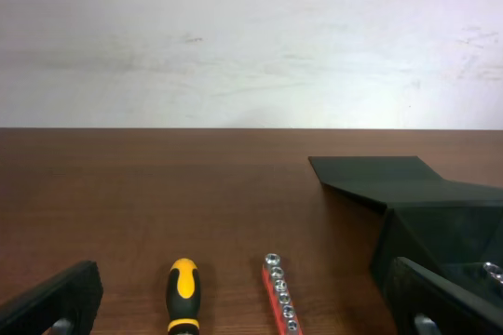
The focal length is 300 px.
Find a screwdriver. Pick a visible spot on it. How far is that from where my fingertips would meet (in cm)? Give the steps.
Where the fingertips would meet: at (242, 275), depth ≈ 9.5 cm
Screwdriver: at (183, 291), depth ≈ 25.0 cm
Forward = object depth − fingertip depth = 25.0 − 9.5 = 15.5 cm
Right of the fingertips ≈ -5.1 cm
Down from the fingertips ≈ 6.9 cm
Distance = √(forward² + right² + down²) = √(15.5² + (-5.1)² + 6.9²) = 17.7 cm
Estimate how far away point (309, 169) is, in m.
0.492
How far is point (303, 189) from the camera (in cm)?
44.3
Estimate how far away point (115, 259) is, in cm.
31.5
